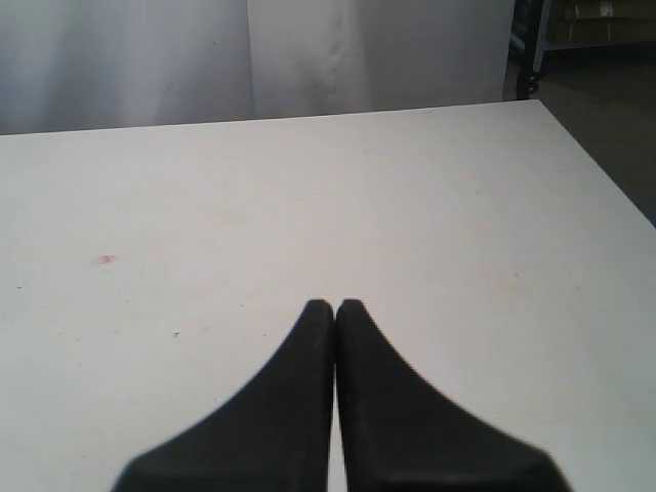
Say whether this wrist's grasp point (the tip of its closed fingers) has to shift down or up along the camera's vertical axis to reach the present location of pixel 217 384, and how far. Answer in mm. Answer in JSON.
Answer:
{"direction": "down", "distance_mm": 70}

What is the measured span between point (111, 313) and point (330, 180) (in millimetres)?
248

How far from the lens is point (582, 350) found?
1.087 feet

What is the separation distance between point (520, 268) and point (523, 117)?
0.292 metres

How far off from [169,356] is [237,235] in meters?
0.142

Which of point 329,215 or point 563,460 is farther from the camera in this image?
point 329,215

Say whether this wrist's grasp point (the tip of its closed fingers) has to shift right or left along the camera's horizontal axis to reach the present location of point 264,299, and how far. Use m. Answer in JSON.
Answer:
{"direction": "left", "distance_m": 0.049}

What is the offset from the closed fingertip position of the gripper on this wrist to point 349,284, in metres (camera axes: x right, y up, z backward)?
(0.016, -0.013, -0.277)

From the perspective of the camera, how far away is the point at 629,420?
28.8 centimetres

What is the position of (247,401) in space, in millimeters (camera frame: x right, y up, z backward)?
(-11, -25, -73)

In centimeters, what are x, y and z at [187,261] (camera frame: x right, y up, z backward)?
(-12.1, -3.2, -43.6)

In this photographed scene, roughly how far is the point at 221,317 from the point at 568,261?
273 mm

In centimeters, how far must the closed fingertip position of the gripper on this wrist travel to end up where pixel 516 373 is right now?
23.9

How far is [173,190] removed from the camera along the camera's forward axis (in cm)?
53.8

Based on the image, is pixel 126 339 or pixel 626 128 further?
pixel 626 128

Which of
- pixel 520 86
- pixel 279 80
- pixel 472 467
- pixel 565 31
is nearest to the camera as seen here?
pixel 472 467

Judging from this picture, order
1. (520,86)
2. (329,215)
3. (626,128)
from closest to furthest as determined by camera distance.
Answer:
(329,215) → (520,86) → (626,128)

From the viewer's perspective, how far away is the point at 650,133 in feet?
6.818

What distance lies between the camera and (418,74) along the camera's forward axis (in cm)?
79.2

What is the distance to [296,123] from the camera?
0.661 m

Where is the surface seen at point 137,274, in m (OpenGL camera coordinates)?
(-0.159, -0.041, -0.427)

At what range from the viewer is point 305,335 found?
96mm

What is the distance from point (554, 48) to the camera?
266.0cm

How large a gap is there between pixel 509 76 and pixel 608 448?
2.268ft

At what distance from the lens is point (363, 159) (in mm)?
566

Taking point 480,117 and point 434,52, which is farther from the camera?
point 434,52

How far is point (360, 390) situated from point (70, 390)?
320 millimetres
